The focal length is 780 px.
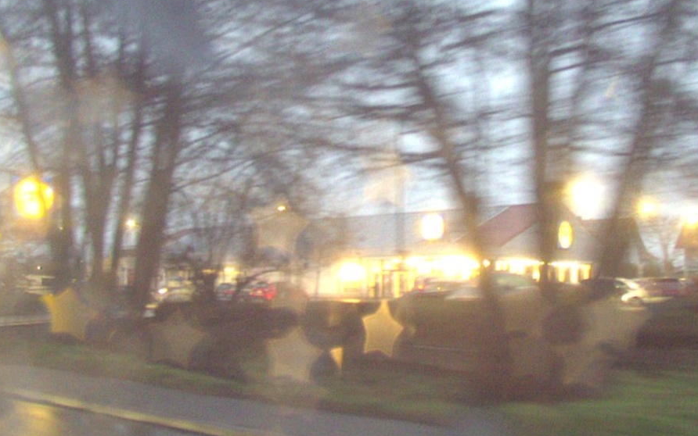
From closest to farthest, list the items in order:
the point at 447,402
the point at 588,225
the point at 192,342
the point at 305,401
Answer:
1. the point at 588,225
2. the point at 447,402
3. the point at 305,401
4. the point at 192,342

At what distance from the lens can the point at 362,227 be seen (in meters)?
24.3

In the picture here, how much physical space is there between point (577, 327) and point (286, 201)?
13.5 metres

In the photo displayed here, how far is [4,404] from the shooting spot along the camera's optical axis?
10.6 metres

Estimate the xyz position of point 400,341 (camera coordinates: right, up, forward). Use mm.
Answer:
(1071, -2514, 16249)

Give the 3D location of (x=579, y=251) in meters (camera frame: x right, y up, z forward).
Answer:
(3.29, -0.47, 11.15)

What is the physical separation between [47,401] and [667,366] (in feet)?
29.9

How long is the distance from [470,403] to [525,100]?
467 centimetres

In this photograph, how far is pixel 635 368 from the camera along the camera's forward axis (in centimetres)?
1223

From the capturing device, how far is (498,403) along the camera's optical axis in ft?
38.0

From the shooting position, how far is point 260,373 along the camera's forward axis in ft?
58.1

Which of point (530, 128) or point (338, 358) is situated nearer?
point (530, 128)

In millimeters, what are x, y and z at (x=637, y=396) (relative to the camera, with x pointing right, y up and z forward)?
(3274, -1974, 8780)

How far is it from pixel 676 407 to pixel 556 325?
3.42 metres

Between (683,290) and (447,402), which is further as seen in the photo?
(683,290)

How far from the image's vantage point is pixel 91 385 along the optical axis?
11.5 meters

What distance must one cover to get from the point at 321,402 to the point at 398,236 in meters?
9.89

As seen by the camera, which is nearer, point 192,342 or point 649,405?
point 649,405

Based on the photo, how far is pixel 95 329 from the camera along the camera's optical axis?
1742 cm

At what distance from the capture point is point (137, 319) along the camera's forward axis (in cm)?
1683

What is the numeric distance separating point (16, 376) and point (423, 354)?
744 cm

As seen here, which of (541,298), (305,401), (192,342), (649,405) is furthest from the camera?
(192,342)

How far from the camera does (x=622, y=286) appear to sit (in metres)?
10.9
